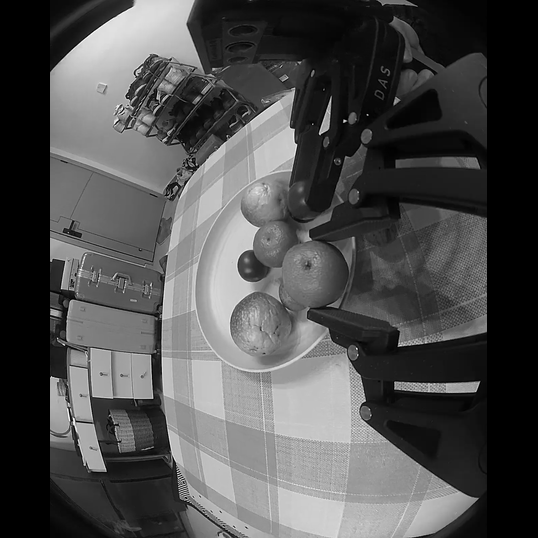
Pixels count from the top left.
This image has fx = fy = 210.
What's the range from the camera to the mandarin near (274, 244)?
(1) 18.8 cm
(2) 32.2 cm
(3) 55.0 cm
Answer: 1
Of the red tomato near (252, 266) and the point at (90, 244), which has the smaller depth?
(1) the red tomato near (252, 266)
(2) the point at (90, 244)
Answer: 1
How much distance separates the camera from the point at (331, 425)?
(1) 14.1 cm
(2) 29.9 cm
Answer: 1
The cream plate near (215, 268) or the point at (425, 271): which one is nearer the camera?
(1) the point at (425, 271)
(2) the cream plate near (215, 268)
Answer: 1
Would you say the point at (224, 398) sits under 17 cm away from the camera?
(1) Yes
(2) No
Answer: 2
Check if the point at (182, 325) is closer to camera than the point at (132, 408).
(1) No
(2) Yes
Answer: 2
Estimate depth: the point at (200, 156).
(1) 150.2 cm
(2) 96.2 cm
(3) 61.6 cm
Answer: 1
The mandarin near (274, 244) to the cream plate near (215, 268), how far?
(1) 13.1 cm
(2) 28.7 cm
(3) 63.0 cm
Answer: 1
